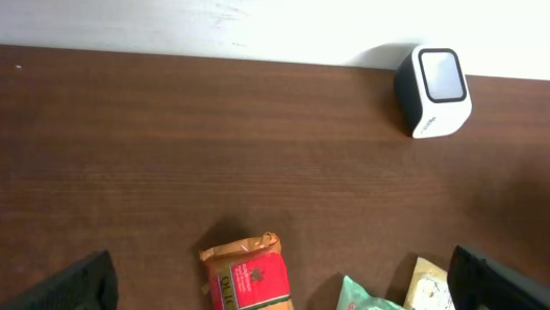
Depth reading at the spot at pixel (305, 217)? 43.7 cm
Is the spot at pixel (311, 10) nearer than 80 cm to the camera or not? Yep
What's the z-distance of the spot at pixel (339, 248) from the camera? 42.4 cm
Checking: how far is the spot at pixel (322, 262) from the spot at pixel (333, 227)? 4.9 cm
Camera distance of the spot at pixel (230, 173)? 44.8 cm
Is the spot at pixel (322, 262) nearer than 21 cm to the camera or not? Nope
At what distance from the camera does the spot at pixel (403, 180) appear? 49.0 cm
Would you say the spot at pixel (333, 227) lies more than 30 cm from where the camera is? Yep
